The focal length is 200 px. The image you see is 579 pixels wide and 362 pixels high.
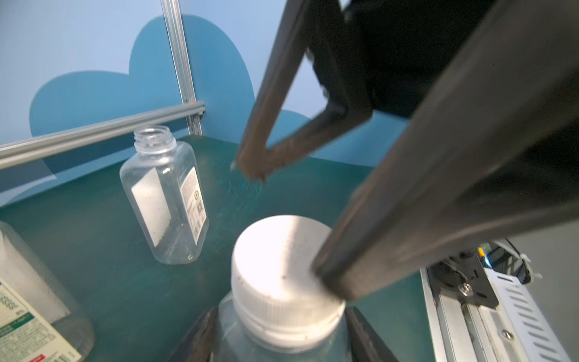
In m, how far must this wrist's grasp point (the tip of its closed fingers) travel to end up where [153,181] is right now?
0.18

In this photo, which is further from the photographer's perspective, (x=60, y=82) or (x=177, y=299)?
(x=60, y=82)

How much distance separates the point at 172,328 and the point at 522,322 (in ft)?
1.26

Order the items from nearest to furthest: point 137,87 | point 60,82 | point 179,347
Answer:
point 179,347 → point 60,82 → point 137,87

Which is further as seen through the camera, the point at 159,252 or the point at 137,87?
the point at 137,87

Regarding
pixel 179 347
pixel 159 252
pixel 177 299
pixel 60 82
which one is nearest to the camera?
pixel 179 347

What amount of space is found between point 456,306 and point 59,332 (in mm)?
394

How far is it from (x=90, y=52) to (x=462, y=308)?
788mm

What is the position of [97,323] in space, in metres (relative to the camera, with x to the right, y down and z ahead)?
(-0.196, 0.122, 0.209)

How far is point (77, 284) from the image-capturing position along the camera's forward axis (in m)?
0.24

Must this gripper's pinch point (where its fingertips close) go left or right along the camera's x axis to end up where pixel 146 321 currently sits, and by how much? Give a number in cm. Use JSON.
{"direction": "left", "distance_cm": 14.7}

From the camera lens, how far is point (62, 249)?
0.28 meters

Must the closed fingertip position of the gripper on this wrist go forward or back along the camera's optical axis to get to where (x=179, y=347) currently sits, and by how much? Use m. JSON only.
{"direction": "back", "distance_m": 0.024}

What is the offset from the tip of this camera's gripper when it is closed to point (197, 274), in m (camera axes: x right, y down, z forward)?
(-0.112, 0.041, 0.164)

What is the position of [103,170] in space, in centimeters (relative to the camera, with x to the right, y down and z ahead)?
(-41.6, -5.8, 46.3)

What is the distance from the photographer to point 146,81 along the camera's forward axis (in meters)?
0.56

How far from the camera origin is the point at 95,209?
0.35 metres

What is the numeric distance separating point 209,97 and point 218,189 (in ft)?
1.27

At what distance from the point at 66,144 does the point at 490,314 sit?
0.73 metres

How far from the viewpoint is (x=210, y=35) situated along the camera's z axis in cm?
55.9

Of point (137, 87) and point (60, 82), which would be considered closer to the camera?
point (60, 82)

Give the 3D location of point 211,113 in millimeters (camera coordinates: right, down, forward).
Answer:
(-250, -262, 679)

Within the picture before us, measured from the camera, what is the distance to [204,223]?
292mm

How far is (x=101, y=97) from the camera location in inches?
18.71

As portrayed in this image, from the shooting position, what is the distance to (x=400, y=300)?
246 millimetres

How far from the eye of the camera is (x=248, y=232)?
0.07 metres

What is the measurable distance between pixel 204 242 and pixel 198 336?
244 millimetres
